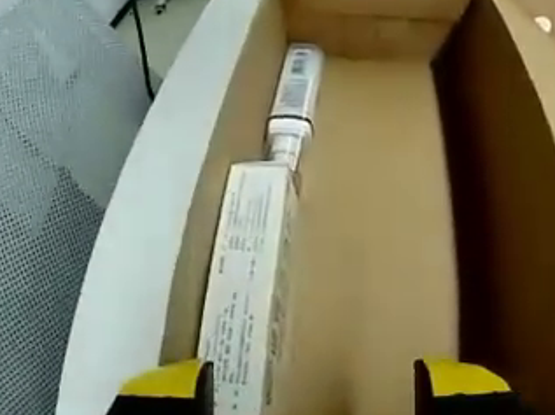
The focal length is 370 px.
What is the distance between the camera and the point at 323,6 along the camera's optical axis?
0.246m

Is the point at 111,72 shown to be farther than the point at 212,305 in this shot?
Yes

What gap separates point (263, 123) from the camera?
0.745 ft

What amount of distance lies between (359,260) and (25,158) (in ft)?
0.805

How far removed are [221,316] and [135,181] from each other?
0.160 m

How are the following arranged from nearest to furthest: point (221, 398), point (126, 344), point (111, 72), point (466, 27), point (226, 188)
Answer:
point (221, 398) → point (226, 188) → point (126, 344) → point (466, 27) → point (111, 72)

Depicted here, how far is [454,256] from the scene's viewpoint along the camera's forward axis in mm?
197

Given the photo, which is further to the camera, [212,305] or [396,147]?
[396,147]

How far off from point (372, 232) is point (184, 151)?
0.483 feet

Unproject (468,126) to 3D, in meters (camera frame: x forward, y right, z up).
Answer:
(0.228, 0.132, 0.056)

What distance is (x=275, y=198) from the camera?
163 millimetres

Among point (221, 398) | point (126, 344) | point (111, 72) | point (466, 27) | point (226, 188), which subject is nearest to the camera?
point (221, 398)

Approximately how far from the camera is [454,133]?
9.38 inches

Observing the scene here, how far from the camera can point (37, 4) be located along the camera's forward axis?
208mm

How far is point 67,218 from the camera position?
257 mm

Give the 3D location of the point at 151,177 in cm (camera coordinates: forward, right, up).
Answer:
(26.0, -9.3, 2.1)

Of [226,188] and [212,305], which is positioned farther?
[226,188]

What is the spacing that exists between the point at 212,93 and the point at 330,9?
116 millimetres

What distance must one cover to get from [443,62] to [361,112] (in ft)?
0.298

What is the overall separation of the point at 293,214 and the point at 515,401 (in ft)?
0.467

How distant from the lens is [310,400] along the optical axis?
0.173m

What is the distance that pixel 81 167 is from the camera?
266 millimetres

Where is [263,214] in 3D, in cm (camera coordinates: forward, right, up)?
(16.0, -0.6, -0.3)
